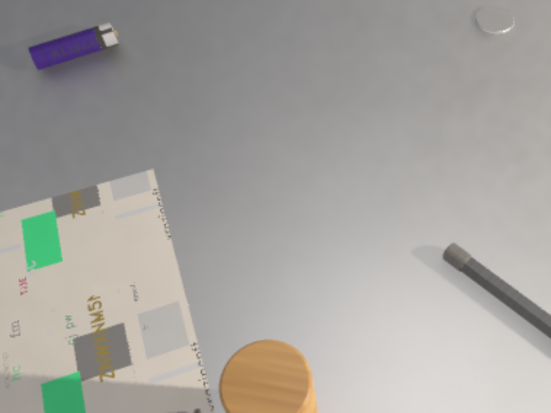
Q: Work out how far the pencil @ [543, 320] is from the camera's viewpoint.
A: around 308 mm
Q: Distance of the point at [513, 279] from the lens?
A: around 330 mm
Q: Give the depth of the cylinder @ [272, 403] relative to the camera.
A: around 243 mm
